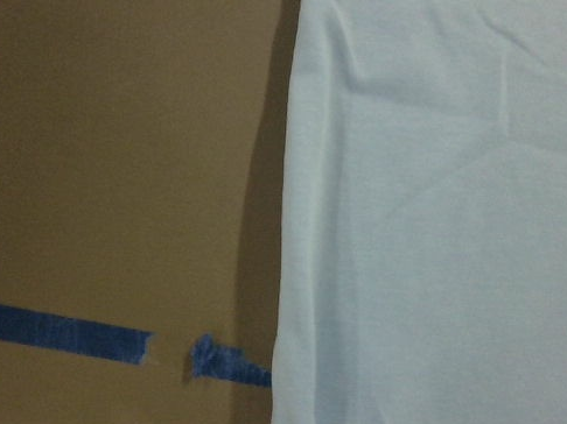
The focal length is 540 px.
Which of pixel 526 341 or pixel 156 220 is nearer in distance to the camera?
pixel 156 220

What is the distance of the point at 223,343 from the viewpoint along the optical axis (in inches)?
6.96

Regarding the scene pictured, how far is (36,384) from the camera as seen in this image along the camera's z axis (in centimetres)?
16.4

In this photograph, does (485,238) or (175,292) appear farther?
(485,238)

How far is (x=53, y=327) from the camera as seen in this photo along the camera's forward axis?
0.548 ft

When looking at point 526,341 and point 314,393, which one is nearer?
point 314,393

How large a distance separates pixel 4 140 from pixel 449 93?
0.15m

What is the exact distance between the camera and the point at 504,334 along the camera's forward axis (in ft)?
0.65

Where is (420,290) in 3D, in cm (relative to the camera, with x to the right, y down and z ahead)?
(4.8, 2.8, 19.3)

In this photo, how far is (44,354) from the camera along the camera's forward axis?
0.544ft

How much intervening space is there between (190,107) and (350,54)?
0.198 feet

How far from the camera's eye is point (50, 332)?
16.7 centimetres

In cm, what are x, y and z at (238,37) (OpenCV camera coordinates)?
(-1.6, -6.0, 18.7)

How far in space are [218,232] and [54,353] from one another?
6.3cm

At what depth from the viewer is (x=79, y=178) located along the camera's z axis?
0.566 feet

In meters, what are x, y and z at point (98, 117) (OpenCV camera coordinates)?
(-0.061, -0.031, 0.175)

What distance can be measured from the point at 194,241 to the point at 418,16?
11.7 cm

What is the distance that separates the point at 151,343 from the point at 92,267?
3.0 cm

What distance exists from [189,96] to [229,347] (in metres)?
0.09

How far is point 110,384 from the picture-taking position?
0.17 metres

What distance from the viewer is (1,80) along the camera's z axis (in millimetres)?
170
